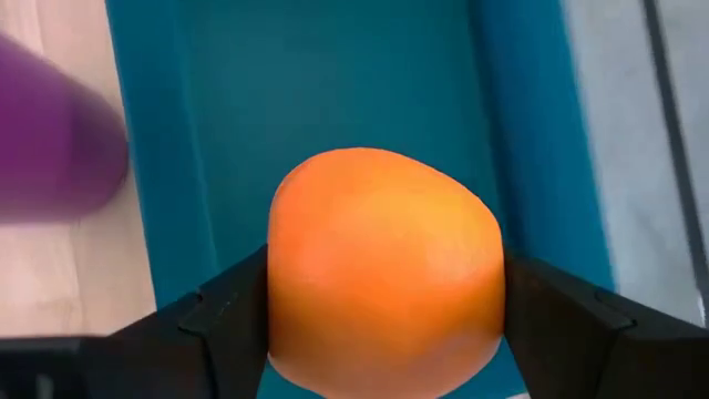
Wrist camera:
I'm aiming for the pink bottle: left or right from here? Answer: Left
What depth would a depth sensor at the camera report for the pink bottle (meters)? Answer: 0.129 m
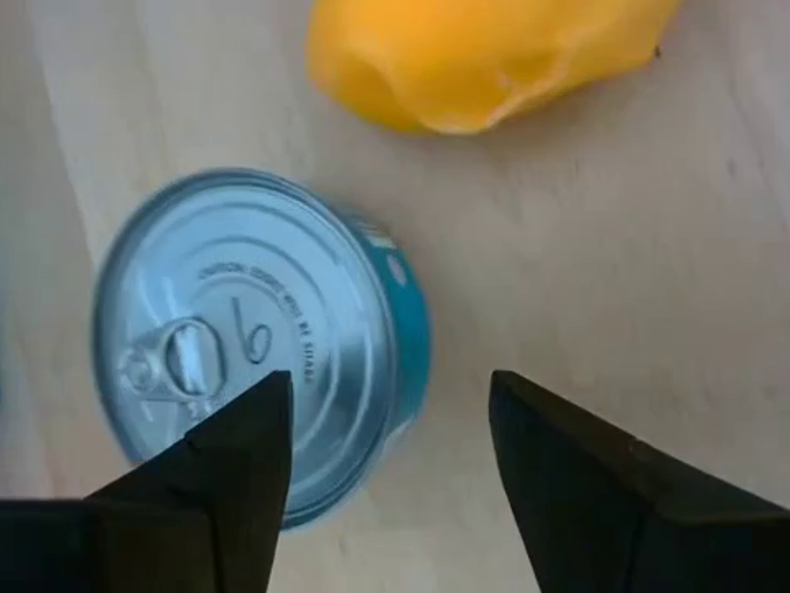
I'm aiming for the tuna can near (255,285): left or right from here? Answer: Left
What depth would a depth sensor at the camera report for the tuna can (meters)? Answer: 0.123 m
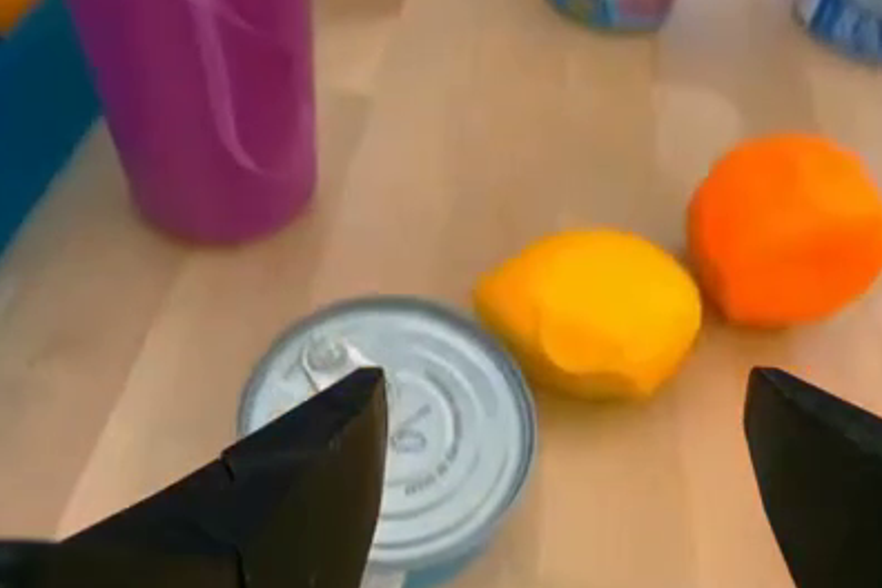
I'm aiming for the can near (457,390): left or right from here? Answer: Left
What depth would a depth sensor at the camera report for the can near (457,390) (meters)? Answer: 0.220 m
